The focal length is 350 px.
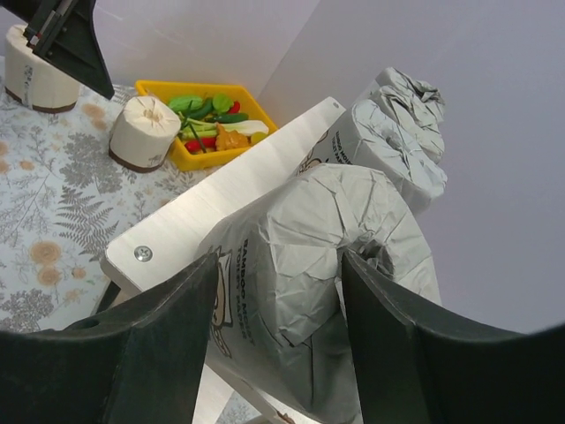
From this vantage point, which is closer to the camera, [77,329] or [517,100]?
[77,329]

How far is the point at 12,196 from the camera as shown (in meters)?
0.546

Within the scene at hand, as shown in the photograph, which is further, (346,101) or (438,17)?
(346,101)

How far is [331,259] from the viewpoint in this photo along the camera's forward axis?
5.33 inches

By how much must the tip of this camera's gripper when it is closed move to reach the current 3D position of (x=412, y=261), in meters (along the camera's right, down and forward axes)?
(0.061, 0.001, 0.009)

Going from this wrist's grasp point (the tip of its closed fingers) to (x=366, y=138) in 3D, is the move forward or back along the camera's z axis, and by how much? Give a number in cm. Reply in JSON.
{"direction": "forward", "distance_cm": 11.8}

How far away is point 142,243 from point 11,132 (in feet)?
1.855

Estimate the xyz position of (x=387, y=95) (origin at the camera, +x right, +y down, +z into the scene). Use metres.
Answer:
(0.110, -0.127, 0.365)

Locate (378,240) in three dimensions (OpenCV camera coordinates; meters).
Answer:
(0.041, 0.011, 0.151)

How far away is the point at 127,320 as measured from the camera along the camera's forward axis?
0.254 feet

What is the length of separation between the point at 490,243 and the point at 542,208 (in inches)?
3.96

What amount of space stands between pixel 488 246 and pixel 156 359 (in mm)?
686

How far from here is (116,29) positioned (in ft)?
2.547

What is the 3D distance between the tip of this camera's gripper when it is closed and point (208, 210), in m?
0.149

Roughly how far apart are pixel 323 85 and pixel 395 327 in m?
0.929

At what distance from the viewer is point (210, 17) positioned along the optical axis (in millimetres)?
840

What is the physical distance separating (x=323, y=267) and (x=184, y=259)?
0.140m

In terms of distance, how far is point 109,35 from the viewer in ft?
2.559

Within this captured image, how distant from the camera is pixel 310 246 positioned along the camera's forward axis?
134mm

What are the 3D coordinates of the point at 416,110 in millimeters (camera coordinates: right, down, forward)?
(154, -121, 399)

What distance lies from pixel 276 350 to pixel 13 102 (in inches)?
30.46

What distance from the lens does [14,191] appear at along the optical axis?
0.552m

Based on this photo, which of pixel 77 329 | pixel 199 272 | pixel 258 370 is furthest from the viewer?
pixel 258 370

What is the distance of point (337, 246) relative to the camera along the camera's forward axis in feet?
0.457

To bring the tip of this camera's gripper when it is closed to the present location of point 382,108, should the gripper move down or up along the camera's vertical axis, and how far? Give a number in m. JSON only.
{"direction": "up", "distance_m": 0.131}

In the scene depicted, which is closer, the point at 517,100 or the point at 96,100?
the point at 517,100

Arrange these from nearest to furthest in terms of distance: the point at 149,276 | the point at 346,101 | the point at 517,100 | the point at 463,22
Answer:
the point at 149,276, the point at 517,100, the point at 463,22, the point at 346,101
